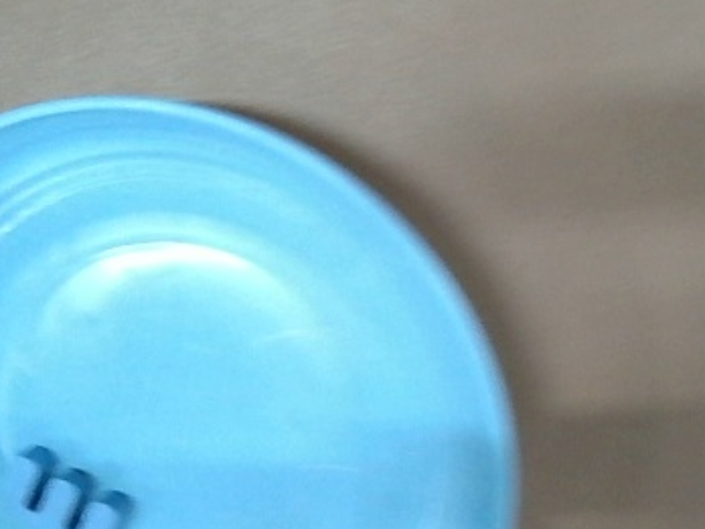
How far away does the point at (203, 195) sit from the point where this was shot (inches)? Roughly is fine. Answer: About 9 inches
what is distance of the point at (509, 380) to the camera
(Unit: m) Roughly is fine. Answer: About 0.22 meters
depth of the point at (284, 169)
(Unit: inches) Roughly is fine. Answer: About 8 inches
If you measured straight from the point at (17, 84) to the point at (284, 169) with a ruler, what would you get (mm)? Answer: About 85 millimeters
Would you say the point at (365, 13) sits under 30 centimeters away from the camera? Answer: Yes
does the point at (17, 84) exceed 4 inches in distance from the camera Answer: Yes
